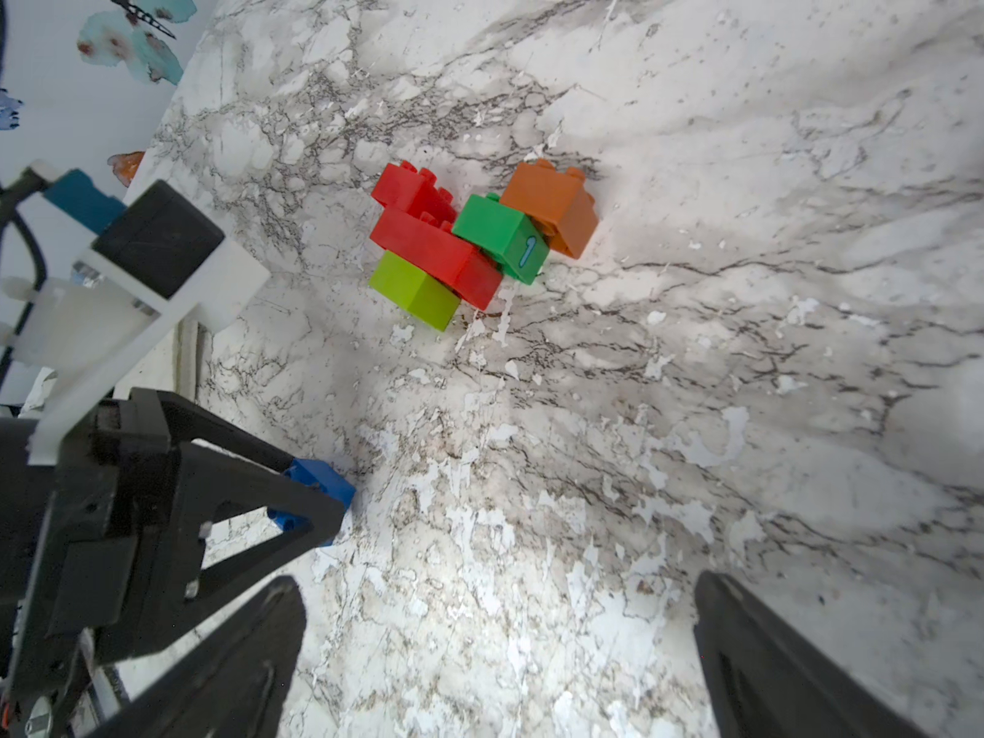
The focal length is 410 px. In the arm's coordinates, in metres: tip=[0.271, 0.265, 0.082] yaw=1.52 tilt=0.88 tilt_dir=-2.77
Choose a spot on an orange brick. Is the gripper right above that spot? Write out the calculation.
Orange brick: pixel (550, 195)
Going straight down, the gripper lands at: (578, 566)
Gap right in the picture: about 0.005 m (as if seen from straight overhead; perspective puts the point's pixel left of the landing spot)
Gap up in the picture: about 0.132 m
Picture right, in the arm's axes = (cos(yaw), sin(yaw)) = (cos(1.52), sin(1.52)) = (0.051, 0.999)
Picture up, in the arm's axes = (-sin(yaw), cos(yaw)) = (-0.999, 0.051)
Move = gap right * picture right + gap up * picture up = 0.005 * (0.051, 0.999) + 0.132 * (-0.999, 0.051) = (-0.132, 0.012) m
Target = tip + move = (0.271, 0.265) + (-0.132, 0.012) = (0.139, 0.277) m
Length of the move = sqrt((-0.132)^2 + 0.012^2) = 0.133 m
Lined up (within 0.02 m)? 0.133 >= 0.02, so no
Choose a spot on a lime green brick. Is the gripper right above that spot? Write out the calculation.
Lime green brick: pixel (402, 283)
Going straight down, the gripper lands at: (578, 566)
Gap right in the picture: about -0.069 m
Gap up in the picture: about 0.114 m
Picture right, in the arm's axes = (cos(yaw), sin(yaw)) = (cos(1.52), sin(1.52)) = (0.051, 0.999)
Picture up, in the arm's axes = (-sin(yaw), cos(yaw)) = (-0.999, 0.051)
Move = gap right * picture right + gap up * picture up = -0.069 * (0.051, 0.999) + 0.114 * (-0.999, 0.051) = (-0.117, -0.063) m
Target = tip + move = (0.271, 0.265) + (-0.117, -0.063) = (0.154, 0.202) m
Length of the move = sqrt((-0.117)^2 + (-0.063)^2) = 0.133 m
Lined up (within 0.02 m)? 0.133 >= 0.02, so no
